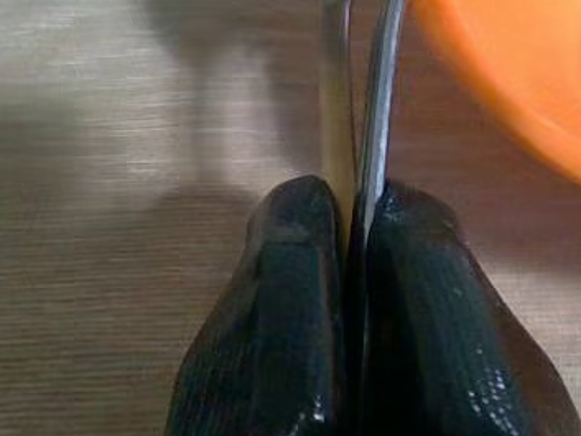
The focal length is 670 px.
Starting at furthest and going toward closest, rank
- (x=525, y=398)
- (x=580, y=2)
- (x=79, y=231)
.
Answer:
(x=580, y=2)
(x=79, y=231)
(x=525, y=398)

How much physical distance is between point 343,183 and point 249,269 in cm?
2.6

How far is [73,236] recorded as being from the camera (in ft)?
0.510

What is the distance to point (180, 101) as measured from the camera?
0.177 meters

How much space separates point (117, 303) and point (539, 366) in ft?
0.326

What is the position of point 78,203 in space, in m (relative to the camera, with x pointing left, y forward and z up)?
(0.051, 0.161, 0.004)

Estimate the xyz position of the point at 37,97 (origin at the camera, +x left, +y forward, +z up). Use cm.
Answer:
(7.0, 18.1, 3.3)

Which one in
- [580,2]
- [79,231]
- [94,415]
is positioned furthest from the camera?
[580,2]

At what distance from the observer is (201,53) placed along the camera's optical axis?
18.7 centimetres

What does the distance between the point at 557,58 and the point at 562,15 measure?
0.014 m

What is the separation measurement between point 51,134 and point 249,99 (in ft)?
0.172

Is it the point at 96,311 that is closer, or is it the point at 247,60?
the point at 96,311

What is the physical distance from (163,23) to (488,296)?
0.503 feet

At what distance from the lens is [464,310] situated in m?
0.067

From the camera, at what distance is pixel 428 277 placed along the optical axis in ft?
0.230

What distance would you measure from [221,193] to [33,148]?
0.171ft

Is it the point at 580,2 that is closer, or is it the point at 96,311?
the point at 96,311

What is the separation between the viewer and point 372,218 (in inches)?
3.27

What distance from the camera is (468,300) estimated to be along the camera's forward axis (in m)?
0.068

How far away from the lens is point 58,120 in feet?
0.577

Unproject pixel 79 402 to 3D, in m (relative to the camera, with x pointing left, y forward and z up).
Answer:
(0.041, 0.133, -0.035)

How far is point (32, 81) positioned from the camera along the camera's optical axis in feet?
0.607

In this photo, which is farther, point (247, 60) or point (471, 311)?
point (247, 60)
